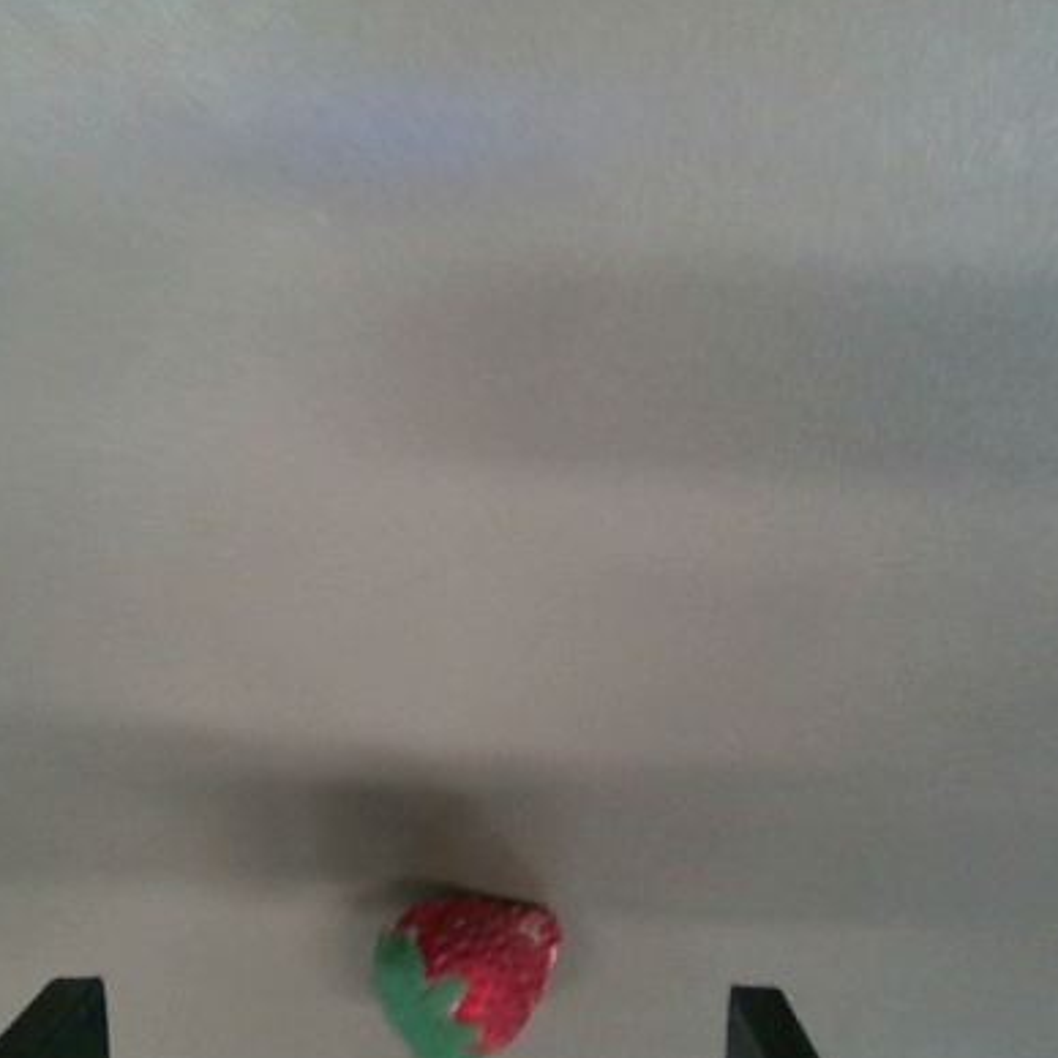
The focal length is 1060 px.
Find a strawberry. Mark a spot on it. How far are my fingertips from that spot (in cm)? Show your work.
Where the fingertips would meet: at (428, 1007), depth ~ 16.4 cm
Strawberry: at (464, 961), depth ~ 19.3 cm
Ahead = object depth - fingertip depth = 19.3 - 16.4 = 2.9 cm
Right of the fingertips ~ 0.5 cm
Down from the fingertips ~ 0.2 cm
Total distance = sqrt(ahead**2 + right**2 + down**2) = sqrt(2.9**2 + 0.5**2 + 0.2**2) = 2.9 cm
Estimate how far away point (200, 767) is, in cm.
20.0
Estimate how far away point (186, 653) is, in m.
0.19
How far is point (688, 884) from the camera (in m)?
0.21
